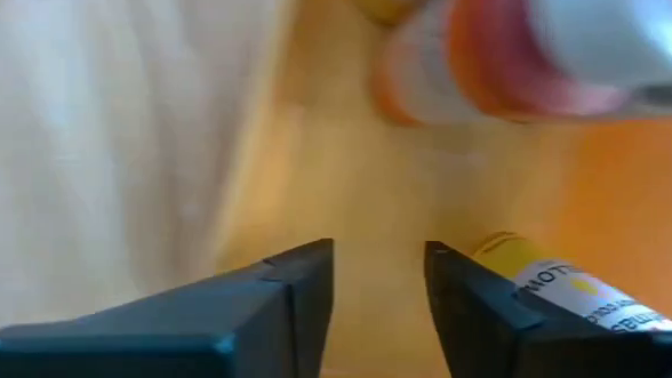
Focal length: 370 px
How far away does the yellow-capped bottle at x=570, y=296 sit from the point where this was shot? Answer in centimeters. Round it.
10
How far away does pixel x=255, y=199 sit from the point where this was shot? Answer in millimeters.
131
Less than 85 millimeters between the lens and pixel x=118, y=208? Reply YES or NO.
NO
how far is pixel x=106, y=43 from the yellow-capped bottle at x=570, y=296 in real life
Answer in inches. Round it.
6
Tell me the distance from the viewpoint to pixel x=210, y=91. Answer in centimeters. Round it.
12
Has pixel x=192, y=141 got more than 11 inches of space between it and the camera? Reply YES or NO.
NO
